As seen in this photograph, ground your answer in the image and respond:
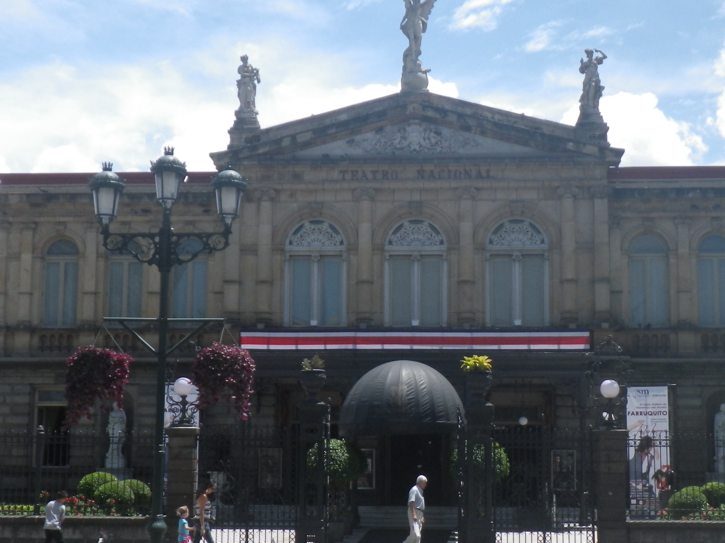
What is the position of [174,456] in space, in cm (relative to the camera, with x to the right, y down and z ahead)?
(-376, 370, 2235)

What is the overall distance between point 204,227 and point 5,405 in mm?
9104

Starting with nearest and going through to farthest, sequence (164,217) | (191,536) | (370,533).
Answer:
1. (164,217)
2. (191,536)
3. (370,533)

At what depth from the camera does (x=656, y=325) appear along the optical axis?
122ft

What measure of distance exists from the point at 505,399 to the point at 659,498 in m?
10.2

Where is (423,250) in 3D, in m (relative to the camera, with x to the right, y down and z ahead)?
(2.06, -0.72, 37.65)

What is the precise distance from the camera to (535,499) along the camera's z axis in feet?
96.1

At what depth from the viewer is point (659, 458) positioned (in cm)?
3183

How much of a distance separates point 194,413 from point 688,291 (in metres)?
16.7

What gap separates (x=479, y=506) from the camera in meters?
22.7

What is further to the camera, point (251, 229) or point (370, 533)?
point (251, 229)

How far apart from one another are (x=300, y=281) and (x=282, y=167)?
388 centimetres

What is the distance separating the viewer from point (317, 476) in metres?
22.9

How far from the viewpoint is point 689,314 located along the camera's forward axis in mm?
36932

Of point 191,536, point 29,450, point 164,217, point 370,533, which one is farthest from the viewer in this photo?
point 29,450

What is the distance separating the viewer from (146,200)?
1524 inches

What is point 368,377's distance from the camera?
2859 cm

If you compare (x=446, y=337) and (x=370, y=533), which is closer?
(x=370, y=533)

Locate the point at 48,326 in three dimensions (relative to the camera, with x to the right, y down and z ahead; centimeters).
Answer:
(-1095, 194, 3929)

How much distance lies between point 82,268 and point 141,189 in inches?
137

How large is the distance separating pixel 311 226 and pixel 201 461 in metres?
8.97

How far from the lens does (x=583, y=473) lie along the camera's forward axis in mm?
24372

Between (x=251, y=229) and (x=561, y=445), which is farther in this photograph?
(x=251, y=229)
